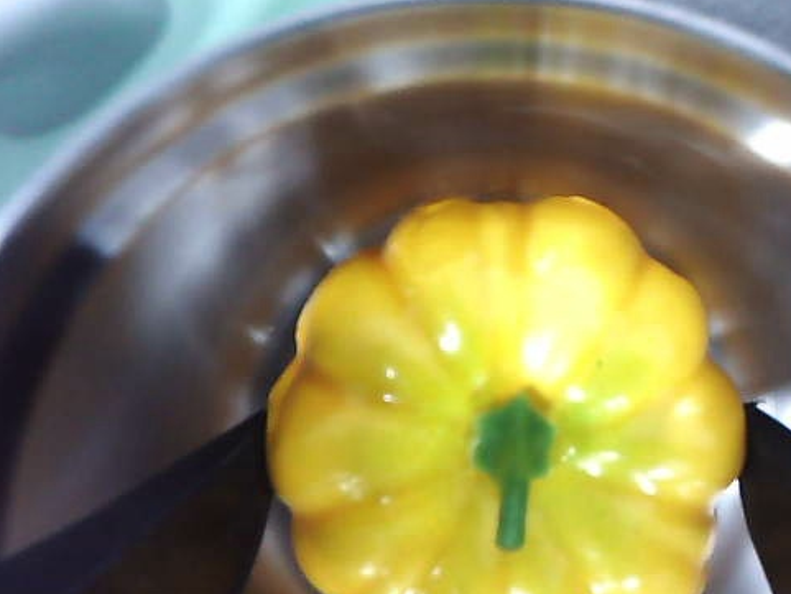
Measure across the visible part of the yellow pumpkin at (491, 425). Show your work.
Actual span: about 6.6 cm
Opposite edges: (268, 425), (742, 425)
Apparent span = 742 - 268 = 474 px
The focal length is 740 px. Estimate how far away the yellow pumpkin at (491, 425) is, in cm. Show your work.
Depth = focal length * actual span / apparent span = 740 * 6.6 / 474 = 10.3 cm
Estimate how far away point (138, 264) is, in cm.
11.3
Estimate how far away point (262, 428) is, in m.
0.11
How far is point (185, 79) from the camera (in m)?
0.10
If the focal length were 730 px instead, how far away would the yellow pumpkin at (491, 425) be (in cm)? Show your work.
Depth = focal length * actual span / apparent span = 730 * 6.6 / 474 = 10.2 cm
